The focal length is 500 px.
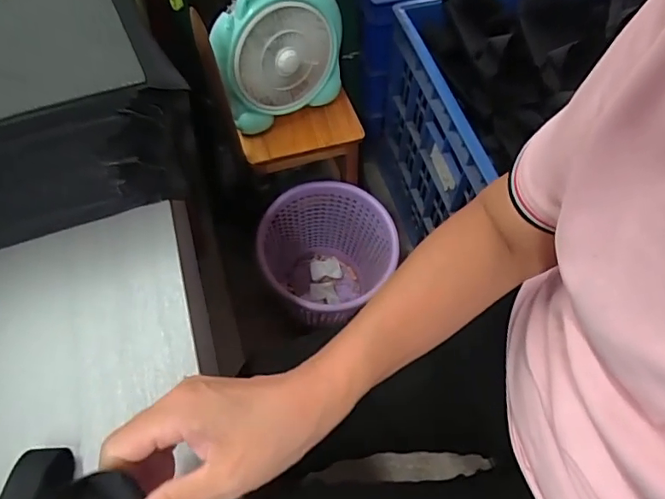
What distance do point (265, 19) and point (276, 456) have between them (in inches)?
28.58

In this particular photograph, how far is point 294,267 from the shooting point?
4.056ft

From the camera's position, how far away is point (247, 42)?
0.800m

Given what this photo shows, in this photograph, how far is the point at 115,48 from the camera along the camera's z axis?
1.357 ft

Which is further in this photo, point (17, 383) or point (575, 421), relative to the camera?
point (17, 383)

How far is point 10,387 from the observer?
1.308 ft

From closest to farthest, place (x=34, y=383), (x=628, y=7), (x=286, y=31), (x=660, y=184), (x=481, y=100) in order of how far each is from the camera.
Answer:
(x=660, y=184) → (x=34, y=383) → (x=286, y=31) → (x=481, y=100) → (x=628, y=7)

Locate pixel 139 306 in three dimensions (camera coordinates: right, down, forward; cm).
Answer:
(-16.4, 4.8, 42.7)

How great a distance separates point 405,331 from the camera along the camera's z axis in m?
0.346

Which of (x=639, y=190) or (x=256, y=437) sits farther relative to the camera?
(x=256, y=437)

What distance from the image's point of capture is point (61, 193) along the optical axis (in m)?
0.440

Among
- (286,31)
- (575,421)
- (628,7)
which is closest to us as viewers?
(575,421)

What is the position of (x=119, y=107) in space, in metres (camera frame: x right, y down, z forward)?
(-0.170, -0.114, 0.401)

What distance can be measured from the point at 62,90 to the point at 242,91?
0.466m

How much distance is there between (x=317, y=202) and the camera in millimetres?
1062

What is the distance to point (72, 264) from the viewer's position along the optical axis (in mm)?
444

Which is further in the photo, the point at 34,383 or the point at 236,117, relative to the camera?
the point at 236,117

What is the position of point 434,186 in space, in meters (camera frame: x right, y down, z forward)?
(0.215, -0.133, 1.072)

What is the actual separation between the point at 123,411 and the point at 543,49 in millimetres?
1103

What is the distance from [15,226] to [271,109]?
0.538 m

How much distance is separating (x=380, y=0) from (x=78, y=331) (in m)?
0.873

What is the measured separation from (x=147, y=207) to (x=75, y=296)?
10.3 cm

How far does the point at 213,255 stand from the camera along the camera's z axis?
1.019 metres
